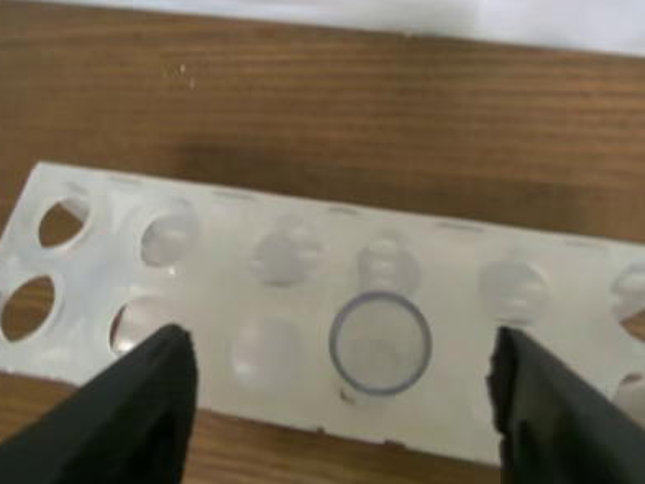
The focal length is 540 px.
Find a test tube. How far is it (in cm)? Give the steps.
Position in the image: (381, 330)
Edge pixels: (380, 292), (380, 394)
Apparent span = 394 − 292 = 102 px
True span ≈ 2.3 cm
Distance = focal length × true span / apparent span = 540 × 2.3 / 102 = 12.2 cm
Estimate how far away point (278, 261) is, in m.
0.136
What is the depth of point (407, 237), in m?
0.135
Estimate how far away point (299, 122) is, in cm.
26.2
